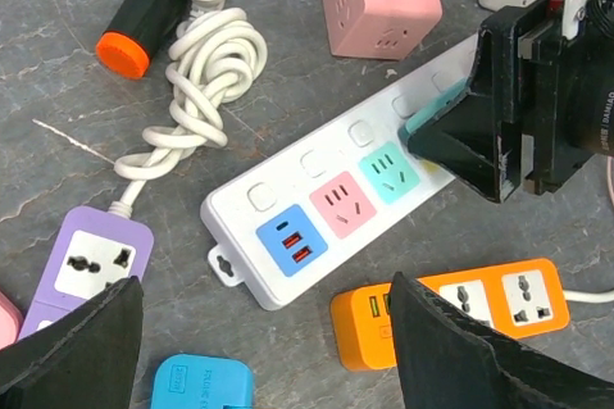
Relative to the blue plug adapter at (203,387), is steering to the right a move toward or away from it?
Away from.
To tow the white power strip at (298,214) over to the blue plug adapter, which way should the robot drag it, left or right?
Left.
If the robot's leftward approach in the camera view was meant to end in line with the free teal socket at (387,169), which error did it make, stopped short or overshot?
Overshot.
If the free teal socket were moved to the opposite side of the gripper, would it then be to the right of the gripper from the camera's view?
No.
If the photo were a map with north at the top, would the blue plug adapter be south of the white power strip?
Yes.
